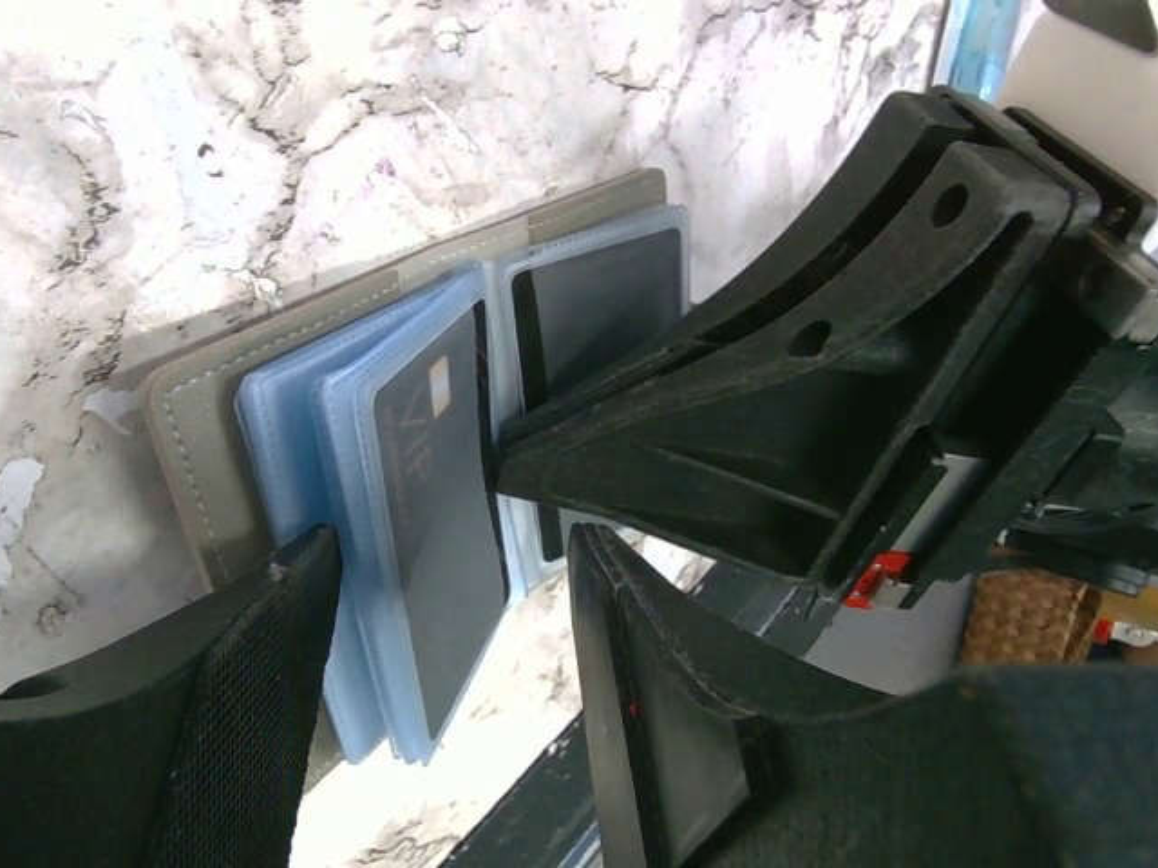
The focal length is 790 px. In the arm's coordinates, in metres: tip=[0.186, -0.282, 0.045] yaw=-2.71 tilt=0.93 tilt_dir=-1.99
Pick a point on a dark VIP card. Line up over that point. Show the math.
Dark VIP card: at (435, 398)
Going straight down, the gripper lands at: (402, 518)
Error right in the picture ≈ 0.014 m
Error up in the picture ≈ 0.021 m
Picture right, in the arm's axes = (cos(yaw), sin(yaw)) = (cos(-2.71), sin(-2.71)) = (-0.908, -0.418)
Picture up, in the arm's axes = (-sin(yaw), cos(yaw)) = (0.418, -0.908)
Move = error right × picture right + error up × picture up = 0.014 × (-0.908, -0.418) + 0.021 × (0.418, -0.908) = (-0.004, -0.025) m
Target = tip + move = (0.186, -0.282) + (-0.004, -0.025) = (0.182, -0.307) m
Distance to move = √((-0.004)² + (-0.025)²) = 0.025 m
Lined up to begin with (within 0.02 m)? 0.025 ≥ 0.02, so no
